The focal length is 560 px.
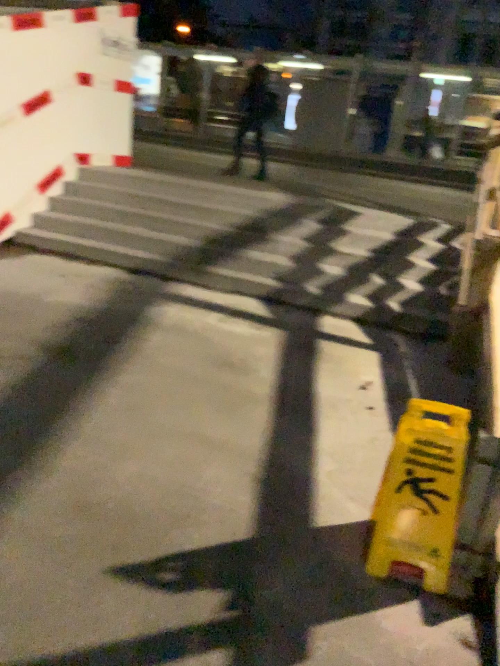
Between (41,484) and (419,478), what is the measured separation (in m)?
1.47

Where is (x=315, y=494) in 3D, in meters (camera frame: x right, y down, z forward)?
(0.29, 0.74, 2.44)

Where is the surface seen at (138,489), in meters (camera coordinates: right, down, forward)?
(-0.46, 0.67, 2.30)

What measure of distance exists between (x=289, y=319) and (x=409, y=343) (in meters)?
1.03

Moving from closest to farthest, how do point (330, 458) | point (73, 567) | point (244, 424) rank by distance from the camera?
point (73, 567) → point (330, 458) → point (244, 424)

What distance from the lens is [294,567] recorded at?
6.50 ft

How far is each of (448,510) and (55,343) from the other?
2.67 meters

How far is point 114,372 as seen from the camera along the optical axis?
3.38 m

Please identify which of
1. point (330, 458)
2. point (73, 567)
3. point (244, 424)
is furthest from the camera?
point (244, 424)

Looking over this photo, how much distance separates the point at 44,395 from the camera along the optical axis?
2.96 m

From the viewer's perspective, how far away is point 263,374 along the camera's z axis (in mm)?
3664

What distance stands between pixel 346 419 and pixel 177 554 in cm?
149

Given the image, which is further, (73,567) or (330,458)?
(330,458)

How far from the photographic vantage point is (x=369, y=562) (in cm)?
198

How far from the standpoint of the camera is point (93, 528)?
205 centimetres

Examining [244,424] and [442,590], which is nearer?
[442,590]

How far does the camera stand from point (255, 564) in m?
1.97

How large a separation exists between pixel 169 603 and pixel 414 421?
1.04 m

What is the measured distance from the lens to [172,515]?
2.16 m

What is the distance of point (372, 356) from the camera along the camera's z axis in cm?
423

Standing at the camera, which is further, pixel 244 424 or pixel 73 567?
pixel 244 424

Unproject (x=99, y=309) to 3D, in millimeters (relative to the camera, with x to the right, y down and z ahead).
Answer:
(-1206, -130, 4496)

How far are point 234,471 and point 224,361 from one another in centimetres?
133
